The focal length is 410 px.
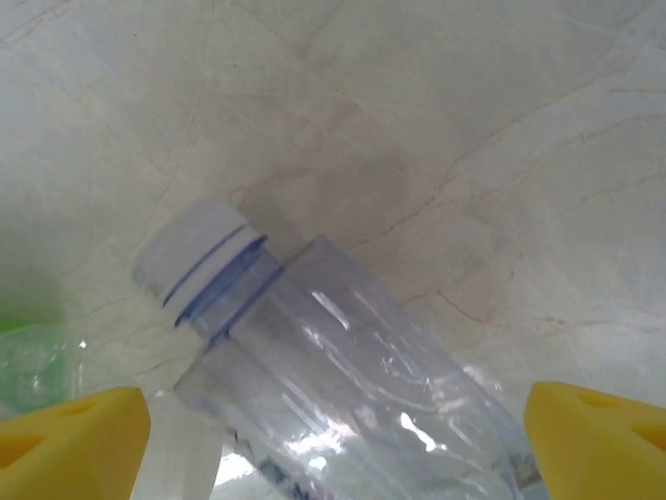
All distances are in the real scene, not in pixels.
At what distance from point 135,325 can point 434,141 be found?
117 mm

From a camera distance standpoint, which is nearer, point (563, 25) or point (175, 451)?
point (563, 25)

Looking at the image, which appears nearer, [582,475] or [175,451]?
[582,475]

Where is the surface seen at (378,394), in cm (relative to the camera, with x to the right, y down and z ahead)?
(1.7, 4.8, 13.8)

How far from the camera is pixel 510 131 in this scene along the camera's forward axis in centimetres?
12.4

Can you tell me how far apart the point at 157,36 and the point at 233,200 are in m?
0.055

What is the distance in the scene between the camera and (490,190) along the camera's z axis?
0.127 meters

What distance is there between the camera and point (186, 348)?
0.141 meters

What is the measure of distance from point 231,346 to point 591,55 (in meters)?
0.143

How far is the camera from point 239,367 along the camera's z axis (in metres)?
0.140

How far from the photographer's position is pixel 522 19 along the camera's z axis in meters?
0.118

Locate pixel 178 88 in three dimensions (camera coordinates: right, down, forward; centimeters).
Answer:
(-4.7, -5.2, 12.8)

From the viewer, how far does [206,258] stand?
0.441 feet

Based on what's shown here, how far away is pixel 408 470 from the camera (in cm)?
14.3

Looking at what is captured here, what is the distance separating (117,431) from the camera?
8.2cm

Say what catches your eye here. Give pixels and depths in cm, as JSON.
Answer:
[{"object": "green bottle", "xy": [26, 365], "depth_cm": 14.7}]

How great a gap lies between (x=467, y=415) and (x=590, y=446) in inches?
2.80

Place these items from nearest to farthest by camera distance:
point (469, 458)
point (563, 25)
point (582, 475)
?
point (582, 475)
point (563, 25)
point (469, 458)
